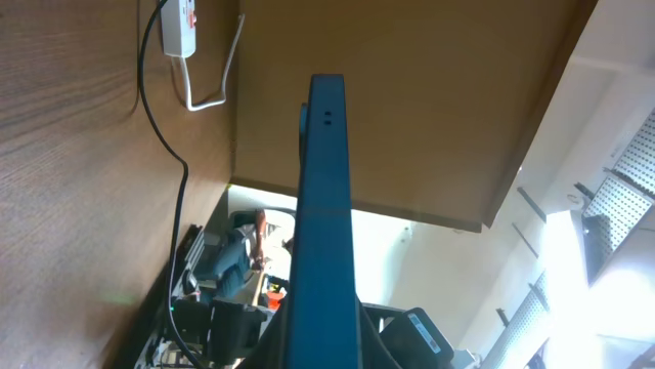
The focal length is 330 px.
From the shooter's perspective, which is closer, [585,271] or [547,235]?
[585,271]

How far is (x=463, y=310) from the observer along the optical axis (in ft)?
11.43

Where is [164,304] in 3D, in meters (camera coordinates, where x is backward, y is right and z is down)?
(-0.517, -0.256, 0.187)

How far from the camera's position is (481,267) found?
324.8 cm

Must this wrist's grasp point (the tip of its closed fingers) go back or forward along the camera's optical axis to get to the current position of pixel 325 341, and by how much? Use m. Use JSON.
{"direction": "back", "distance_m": 0.028}

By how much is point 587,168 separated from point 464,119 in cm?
225.3

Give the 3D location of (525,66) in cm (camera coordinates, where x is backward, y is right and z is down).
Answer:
(-80.2, 48.1, -28.9)

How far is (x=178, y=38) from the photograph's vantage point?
435mm

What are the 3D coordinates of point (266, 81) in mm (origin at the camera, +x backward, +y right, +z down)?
(-858, -159, -267)

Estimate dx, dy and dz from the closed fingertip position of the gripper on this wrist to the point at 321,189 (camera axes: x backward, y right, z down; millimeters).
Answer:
(-1, -1, -33)

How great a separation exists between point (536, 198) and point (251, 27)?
2.92 meters

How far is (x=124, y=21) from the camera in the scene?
0.35 meters

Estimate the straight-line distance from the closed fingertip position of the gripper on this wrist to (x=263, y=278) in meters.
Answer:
3.13

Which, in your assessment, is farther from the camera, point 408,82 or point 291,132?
point 291,132

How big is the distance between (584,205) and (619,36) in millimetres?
1156

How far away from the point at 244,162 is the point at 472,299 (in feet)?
10.67

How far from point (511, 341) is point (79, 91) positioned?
366.6 centimetres

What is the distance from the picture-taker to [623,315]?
2.23m

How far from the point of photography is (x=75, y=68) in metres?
0.29

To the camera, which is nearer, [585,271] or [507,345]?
[585,271]

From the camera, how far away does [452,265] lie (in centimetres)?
326.2

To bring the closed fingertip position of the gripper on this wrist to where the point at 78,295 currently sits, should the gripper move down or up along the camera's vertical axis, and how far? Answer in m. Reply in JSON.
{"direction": "down", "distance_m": 0.080}

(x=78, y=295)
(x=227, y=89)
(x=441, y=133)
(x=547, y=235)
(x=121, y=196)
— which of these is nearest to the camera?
(x=78, y=295)

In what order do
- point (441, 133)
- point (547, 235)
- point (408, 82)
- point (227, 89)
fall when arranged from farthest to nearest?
point (547, 235) > point (441, 133) > point (408, 82) > point (227, 89)

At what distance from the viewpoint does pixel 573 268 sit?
85.52 inches

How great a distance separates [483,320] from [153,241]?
3.73 metres

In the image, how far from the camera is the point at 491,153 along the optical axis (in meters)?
0.91
